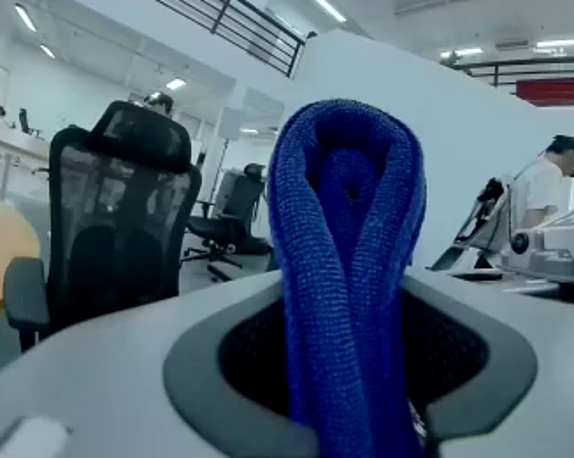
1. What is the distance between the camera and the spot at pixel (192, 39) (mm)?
around 3096 mm
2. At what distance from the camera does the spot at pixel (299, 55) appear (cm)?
around 409.4 cm
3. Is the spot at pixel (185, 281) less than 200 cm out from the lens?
no
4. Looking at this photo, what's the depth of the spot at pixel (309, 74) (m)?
around 3.716 m
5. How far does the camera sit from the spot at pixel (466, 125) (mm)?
around 1908 mm
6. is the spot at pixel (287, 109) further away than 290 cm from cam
yes
